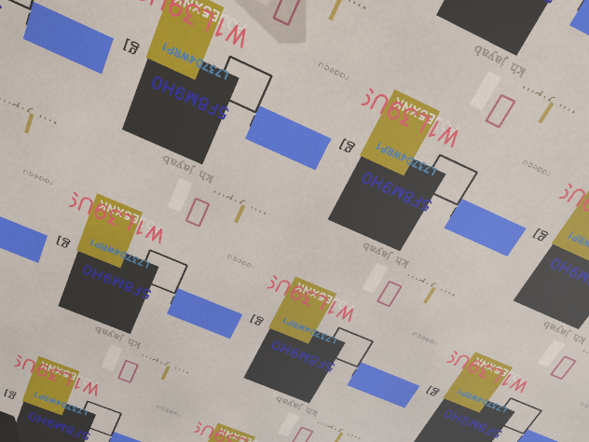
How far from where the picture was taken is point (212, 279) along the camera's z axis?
0.152m

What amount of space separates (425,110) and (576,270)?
0.055m

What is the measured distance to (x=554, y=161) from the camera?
0.450 feet

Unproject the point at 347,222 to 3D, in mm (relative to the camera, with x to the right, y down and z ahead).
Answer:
(12, 0, 145)

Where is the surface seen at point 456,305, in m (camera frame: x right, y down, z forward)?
(0.040, 0.021, 0.153)

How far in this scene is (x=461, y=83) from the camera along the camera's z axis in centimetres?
13.1

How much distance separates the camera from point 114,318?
6.22 inches

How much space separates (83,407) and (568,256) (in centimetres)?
13.1

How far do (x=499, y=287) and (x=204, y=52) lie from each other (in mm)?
88

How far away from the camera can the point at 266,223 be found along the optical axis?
14.6cm

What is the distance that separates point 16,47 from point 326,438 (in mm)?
124

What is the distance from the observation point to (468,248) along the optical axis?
0.481 feet

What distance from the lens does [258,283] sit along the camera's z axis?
152mm

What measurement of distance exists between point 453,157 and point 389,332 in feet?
0.157

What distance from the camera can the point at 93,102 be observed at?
0.135 meters

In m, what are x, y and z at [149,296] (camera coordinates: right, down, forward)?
(-0.036, 0.019, 0.155)

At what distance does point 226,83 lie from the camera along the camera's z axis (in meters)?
0.132
